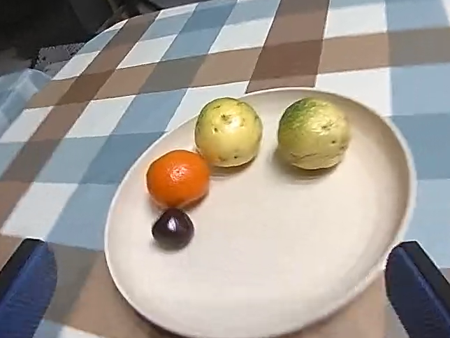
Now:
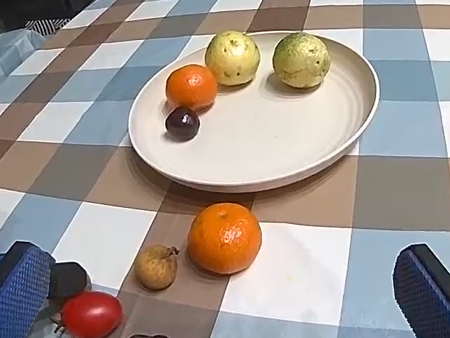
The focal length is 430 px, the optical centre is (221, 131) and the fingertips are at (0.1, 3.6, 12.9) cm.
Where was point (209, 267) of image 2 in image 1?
out of view
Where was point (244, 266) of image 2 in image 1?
out of view
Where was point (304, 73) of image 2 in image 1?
[317, 156]
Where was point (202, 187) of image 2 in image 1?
[190, 336]
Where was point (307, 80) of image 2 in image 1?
[322, 162]
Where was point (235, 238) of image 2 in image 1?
out of view
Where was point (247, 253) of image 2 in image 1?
out of view
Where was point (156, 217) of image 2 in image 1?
out of view
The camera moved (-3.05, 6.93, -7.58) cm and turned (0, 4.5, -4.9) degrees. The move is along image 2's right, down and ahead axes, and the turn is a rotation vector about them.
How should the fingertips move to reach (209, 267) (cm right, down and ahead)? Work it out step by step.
In image 1: out of view, so can't triangulate
Depth by eye ≈ 24.2 cm
Right of the camera ≈ -0.7 cm
Down from the camera ≈ 7.9 cm
From the fingertips = (right, down, depth) - fingertips = (-0.7, 7.9, 24.2) - (0.1, 3.6, 12.9) = (-0.8, 4.3, 11.3) cm
If I closed now, would that point be between the fingertips? no
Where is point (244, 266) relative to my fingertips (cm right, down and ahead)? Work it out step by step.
In image 1: out of view, so can't triangulate
Depth by eye ≈ 24.5 cm
Right of the camera ≈ 1.4 cm
Down from the camera ≈ 8.0 cm
From the fingertips = (right, down, depth) - fingertips = (1.4, 8.0, 24.5) - (0.1, 3.6, 12.9) = (1.3, 4.4, 11.6) cm
If I closed now, would that point be between the fingertips? no
